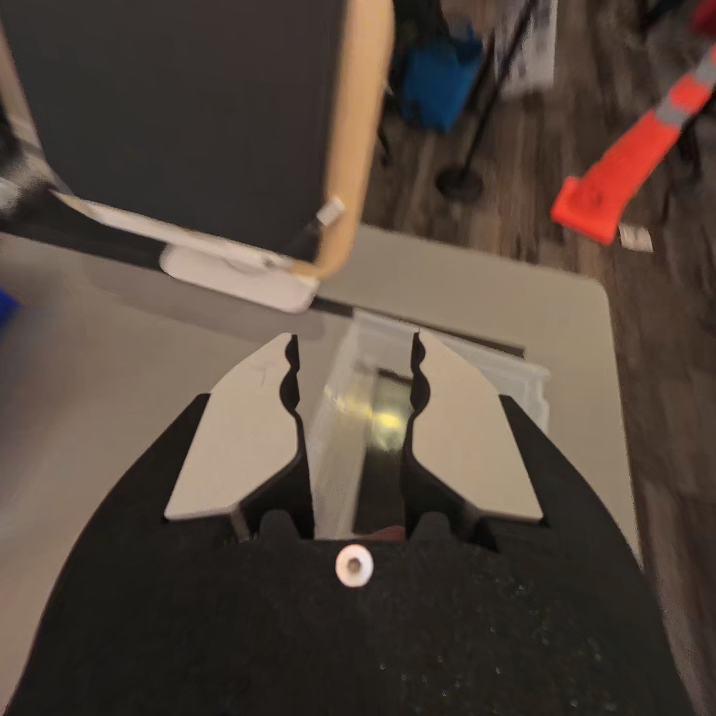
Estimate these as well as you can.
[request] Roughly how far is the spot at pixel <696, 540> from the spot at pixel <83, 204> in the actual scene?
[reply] 171.5 centimetres
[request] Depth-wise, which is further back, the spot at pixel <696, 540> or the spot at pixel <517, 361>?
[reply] The spot at pixel <696, 540>
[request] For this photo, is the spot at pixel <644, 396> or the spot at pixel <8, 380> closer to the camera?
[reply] The spot at pixel <8, 380>
